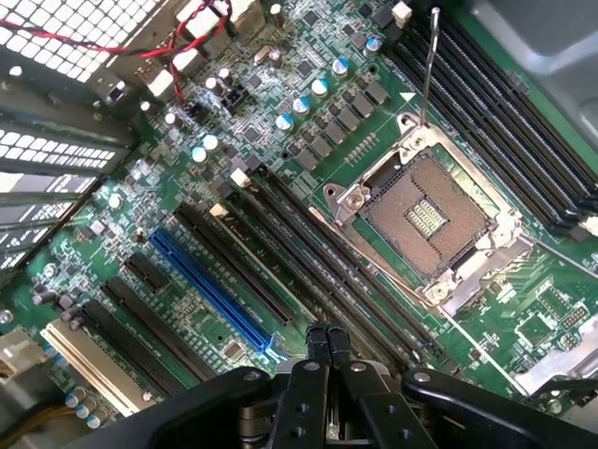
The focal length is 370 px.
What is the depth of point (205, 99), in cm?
20.5
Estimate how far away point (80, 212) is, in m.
0.214
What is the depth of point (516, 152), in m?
0.197
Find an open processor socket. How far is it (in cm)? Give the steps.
Pixel: (431, 215)
Edges: (375, 164), (482, 277)
Span in pixels = sqrt((482 - 375)**2 + (277 - 164)**2) = 156 px
Real span ~ 8.4 cm
Depth = focal length * real span / span in pixels = 370 * 8.4 / 156 = 19.9 cm
